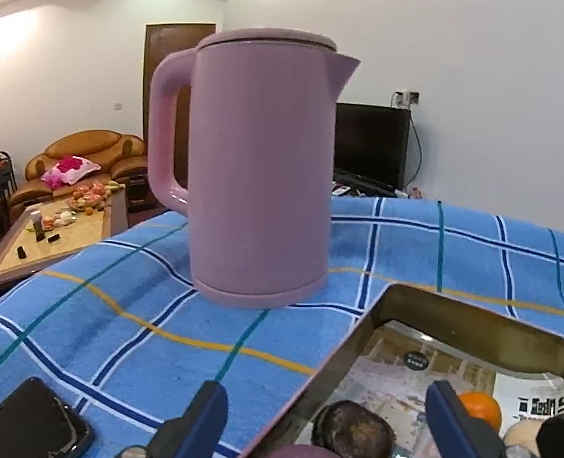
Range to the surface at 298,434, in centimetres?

~14.9 cm

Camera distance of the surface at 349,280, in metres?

~0.330 m

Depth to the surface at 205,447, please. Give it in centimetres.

~8.2 cm

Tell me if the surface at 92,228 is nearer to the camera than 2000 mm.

yes

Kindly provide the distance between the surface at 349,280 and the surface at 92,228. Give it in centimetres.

~145.2 cm

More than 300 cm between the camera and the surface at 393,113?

no

